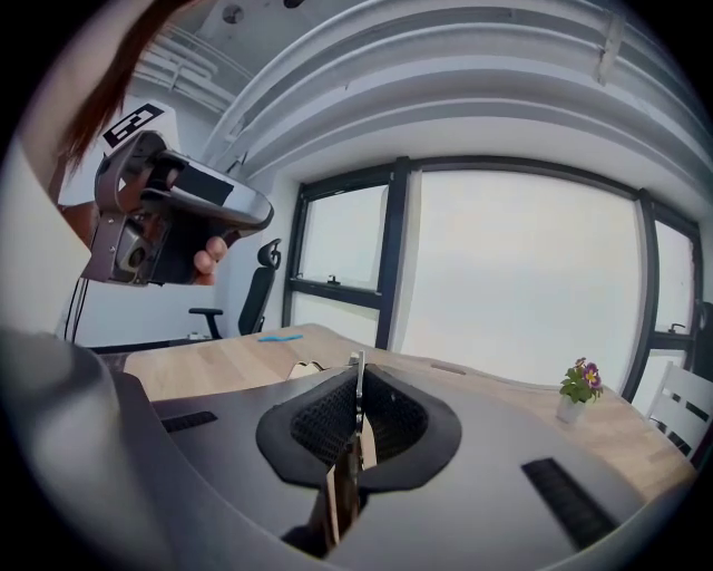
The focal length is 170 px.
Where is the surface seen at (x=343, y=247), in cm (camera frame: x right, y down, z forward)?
(-13.1, -26.1, 116.9)

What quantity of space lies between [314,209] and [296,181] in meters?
0.32

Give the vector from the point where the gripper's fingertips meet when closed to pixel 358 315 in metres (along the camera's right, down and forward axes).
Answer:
(-0.019, 0.151, 0.977)

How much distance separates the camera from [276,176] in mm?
1112

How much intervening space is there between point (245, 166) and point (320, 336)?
1864 mm

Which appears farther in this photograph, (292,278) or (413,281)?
(292,278)

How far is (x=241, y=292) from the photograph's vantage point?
1309 mm

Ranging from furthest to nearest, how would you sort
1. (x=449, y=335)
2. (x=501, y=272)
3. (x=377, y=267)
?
(x=377, y=267) > (x=449, y=335) > (x=501, y=272)

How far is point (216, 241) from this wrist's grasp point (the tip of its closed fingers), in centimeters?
14.6

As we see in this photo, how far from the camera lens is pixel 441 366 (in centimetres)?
52.1

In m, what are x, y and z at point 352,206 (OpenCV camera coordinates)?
(-0.068, -0.542, 1.119)

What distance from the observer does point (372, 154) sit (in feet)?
2.91

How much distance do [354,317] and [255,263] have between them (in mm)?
871

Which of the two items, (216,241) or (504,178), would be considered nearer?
(216,241)

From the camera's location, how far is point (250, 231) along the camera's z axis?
0.13 metres

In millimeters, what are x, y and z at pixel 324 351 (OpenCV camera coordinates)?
(-134, 243, 566)

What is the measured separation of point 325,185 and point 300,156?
0.979 ft

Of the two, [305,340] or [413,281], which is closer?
[305,340]

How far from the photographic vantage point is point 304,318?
4.406 ft

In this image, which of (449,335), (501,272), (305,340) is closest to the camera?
(305,340)

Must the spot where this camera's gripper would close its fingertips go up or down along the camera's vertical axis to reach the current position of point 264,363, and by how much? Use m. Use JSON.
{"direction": "down", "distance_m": 0.177}

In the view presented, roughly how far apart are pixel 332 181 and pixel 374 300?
97.3 cm

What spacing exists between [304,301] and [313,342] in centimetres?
77.4

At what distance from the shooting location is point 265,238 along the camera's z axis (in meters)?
1.14

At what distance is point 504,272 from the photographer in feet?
2.30

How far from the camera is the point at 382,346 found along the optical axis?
36.38 inches

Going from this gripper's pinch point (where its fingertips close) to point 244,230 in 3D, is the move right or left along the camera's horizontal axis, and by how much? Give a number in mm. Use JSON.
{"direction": "left", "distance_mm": 96}
